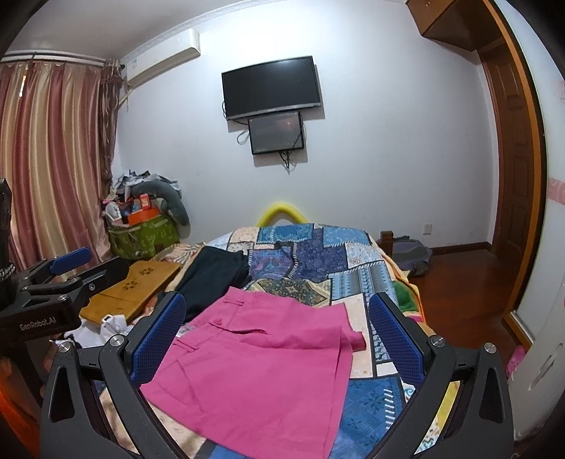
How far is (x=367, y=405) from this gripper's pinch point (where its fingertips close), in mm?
254

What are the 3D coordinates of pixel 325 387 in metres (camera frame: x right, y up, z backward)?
(0.073, -0.224, -0.257)

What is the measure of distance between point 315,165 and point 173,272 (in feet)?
4.064

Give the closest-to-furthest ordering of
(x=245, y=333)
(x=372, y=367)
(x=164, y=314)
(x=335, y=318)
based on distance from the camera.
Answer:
(x=164, y=314) < (x=372, y=367) < (x=245, y=333) < (x=335, y=318)

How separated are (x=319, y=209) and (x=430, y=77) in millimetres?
1582

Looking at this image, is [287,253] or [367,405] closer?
[367,405]

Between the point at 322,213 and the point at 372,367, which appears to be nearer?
the point at 372,367

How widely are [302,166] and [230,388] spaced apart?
5.169 feet

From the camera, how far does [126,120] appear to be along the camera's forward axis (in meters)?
1.705

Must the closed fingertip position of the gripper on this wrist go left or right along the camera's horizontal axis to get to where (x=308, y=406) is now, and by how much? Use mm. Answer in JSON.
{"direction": "right", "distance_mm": 43}

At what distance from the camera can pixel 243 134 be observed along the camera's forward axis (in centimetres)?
160.7

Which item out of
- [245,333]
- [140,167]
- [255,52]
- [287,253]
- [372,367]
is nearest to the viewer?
[372,367]

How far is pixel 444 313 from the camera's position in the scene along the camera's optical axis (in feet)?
3.295

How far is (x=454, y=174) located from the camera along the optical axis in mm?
1372

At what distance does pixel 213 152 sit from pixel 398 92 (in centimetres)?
162.0

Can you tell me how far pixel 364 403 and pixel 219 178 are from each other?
1.802m

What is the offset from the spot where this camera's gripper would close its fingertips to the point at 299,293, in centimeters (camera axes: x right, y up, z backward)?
(6.9, -13.6, -48.6)

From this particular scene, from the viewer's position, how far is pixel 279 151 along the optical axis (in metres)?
1.559

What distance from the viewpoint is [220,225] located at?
190.0cm

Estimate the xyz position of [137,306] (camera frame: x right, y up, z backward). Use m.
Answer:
(-0.526, -0.275, -0.677)

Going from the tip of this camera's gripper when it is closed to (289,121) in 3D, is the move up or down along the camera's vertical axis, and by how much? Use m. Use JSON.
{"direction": "up", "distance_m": 0.855}

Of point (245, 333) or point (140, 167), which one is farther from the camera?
point (140, 167)

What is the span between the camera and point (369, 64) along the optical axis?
1.216 m

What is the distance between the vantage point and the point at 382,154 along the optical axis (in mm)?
1464

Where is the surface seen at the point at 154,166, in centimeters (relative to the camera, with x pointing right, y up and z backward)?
(-117.8, 65.6, -182.6)

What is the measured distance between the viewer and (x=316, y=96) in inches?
53.05

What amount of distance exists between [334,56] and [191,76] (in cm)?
123.5
